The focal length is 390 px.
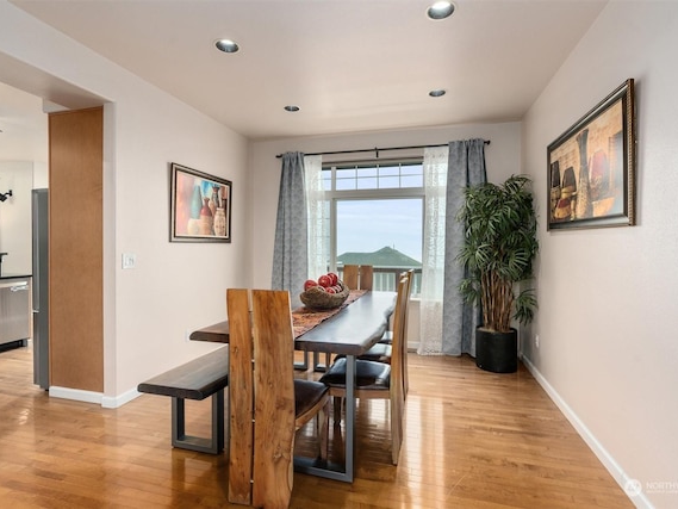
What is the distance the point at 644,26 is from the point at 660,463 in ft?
6.44

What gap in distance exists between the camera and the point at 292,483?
188 cm

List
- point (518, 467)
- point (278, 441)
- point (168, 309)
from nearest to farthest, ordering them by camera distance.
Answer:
point (278, 441)
point (518, 467)
point (168, 309)

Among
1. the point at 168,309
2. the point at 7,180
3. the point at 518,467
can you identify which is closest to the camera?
the point at 518,467

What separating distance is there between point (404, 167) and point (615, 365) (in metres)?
3.15

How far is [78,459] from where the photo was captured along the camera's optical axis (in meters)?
2.19

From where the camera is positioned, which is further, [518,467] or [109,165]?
[109,165]

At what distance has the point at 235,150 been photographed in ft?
15.5

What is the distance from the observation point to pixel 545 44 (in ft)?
8.70

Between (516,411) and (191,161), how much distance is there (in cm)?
360

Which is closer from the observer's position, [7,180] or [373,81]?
[373,81]

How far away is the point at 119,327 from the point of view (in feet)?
9.84

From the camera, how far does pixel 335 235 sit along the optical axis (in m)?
4.97

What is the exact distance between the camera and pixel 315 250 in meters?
4.87

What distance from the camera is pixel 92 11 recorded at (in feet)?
7.35

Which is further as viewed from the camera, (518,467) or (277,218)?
(277,218)

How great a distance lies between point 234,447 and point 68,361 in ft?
6.85

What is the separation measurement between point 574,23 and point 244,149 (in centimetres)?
369

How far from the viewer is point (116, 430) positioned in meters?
2.56

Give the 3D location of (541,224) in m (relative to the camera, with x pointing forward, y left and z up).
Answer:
(3.54, -1.81, 0.27)

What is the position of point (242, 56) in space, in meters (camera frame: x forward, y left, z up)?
(2.79, 0.69, 1.41)

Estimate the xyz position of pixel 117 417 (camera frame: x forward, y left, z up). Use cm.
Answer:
(276, 158, -116)

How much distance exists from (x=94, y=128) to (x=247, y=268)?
2506mm
